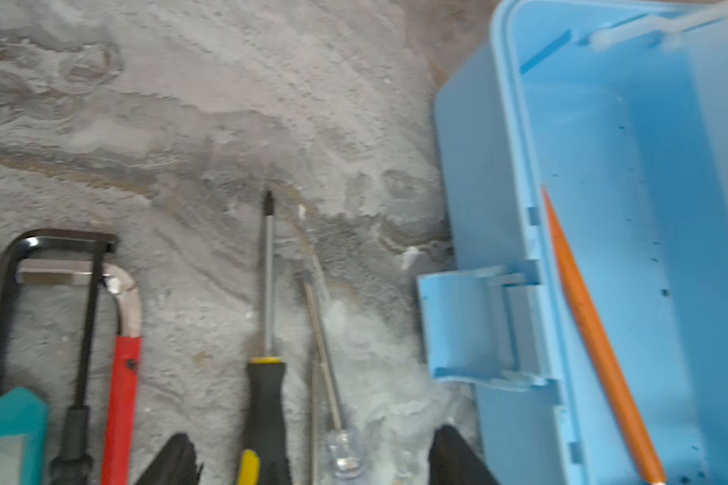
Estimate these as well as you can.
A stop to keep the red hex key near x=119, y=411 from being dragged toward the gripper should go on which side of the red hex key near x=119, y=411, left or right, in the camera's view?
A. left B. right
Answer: B
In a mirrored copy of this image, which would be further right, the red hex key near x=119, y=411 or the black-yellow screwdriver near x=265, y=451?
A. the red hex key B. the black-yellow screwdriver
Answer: A
